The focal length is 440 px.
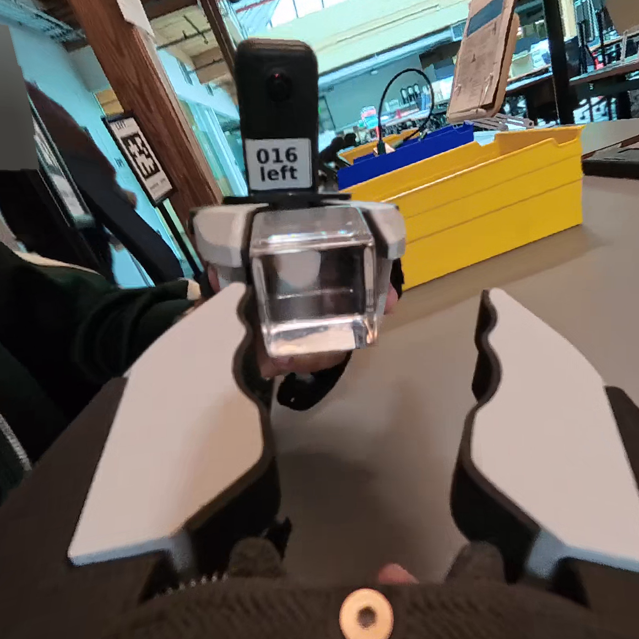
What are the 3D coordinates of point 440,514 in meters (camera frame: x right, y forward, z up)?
(0.060, 0.210, -0.094)

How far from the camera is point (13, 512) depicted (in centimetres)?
7.1

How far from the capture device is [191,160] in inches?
71.23

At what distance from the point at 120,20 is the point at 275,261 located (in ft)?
6.346

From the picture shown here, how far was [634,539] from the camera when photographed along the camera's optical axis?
2.31 inches

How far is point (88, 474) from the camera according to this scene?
76 mm

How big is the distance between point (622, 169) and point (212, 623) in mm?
685

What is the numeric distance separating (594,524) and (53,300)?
425 mm

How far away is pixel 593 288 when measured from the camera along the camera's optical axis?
0.335 metres

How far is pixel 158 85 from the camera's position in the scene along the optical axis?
5.635 feet

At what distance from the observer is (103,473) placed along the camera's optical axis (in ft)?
0.248

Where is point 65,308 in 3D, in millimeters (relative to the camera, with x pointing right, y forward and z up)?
(-207, 400, 9)

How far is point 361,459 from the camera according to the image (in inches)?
10.63

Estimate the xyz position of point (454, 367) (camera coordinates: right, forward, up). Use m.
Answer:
(0.102, 0.315, -0.035)

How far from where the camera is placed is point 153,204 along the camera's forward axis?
1618mm
